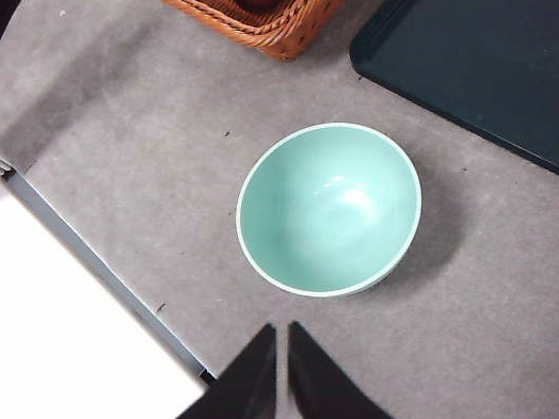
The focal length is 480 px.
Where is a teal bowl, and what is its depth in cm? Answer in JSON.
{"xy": [329, 209], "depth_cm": 36.1}
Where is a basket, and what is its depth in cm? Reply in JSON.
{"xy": [282, 32], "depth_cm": 36.7}
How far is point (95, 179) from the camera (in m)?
0.449
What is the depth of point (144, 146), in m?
0.446
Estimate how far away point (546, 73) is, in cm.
34.8
